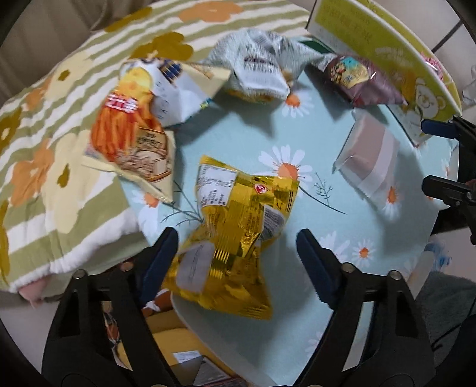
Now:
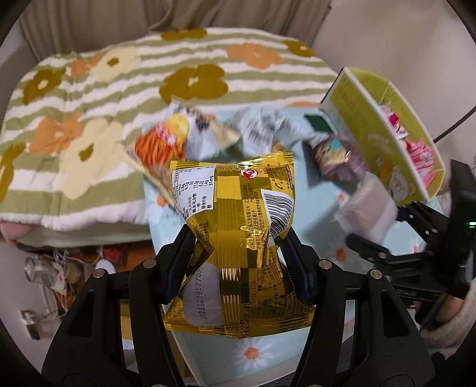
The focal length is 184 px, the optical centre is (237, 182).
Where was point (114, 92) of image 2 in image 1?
[74, 101]
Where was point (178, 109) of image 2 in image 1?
[131, 66]
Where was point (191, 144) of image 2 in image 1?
[162, 100]
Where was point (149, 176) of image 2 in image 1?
[124, 174]
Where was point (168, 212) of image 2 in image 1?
[165, 211]
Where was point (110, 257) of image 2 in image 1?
hidden
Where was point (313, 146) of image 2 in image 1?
[323, 68]
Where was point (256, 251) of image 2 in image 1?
moved
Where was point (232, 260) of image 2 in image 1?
moved
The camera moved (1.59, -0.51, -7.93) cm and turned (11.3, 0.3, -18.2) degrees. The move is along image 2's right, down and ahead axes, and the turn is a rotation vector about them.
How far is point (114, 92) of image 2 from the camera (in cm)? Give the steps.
Match in image 1: (74, 101)
Lens distortion: too large to triangulate
Depth by eye ≈ 53.5 cm
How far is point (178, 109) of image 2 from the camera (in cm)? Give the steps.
Match in image 1: (131, 66)
Lens distortion: too large to triangulate
Depth by eye ≈ 21.0 cm
